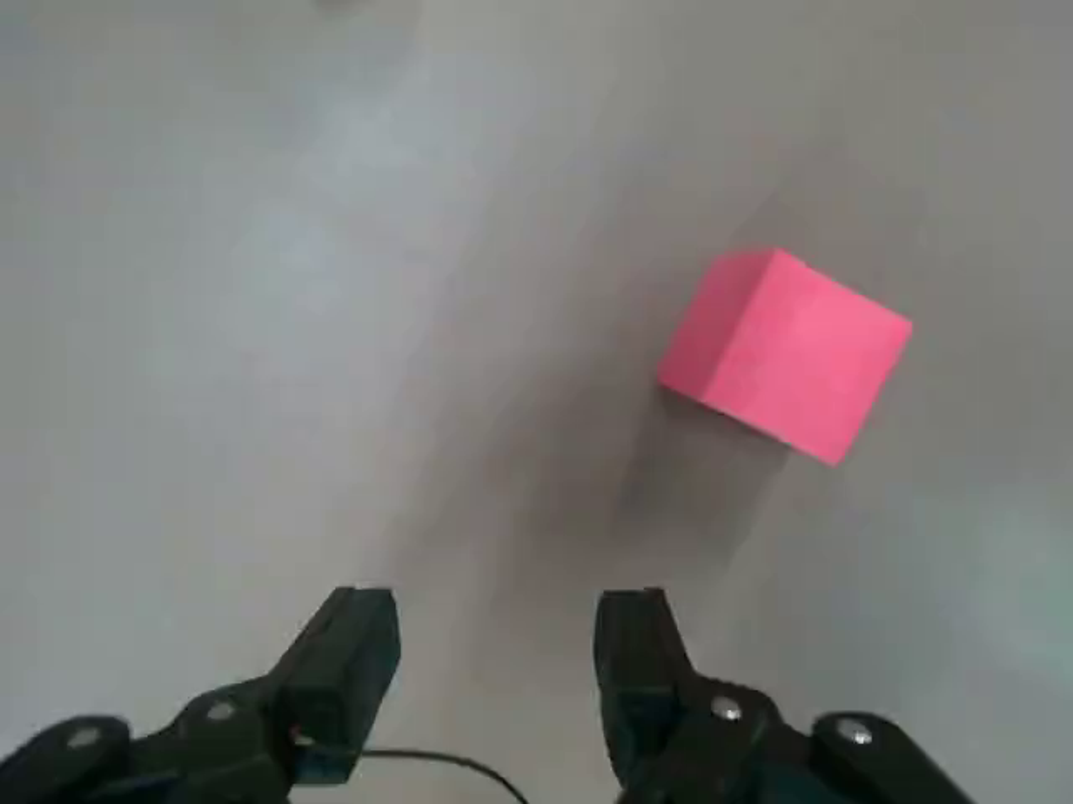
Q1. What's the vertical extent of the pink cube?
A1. The pink cube stands 0.060 m high.

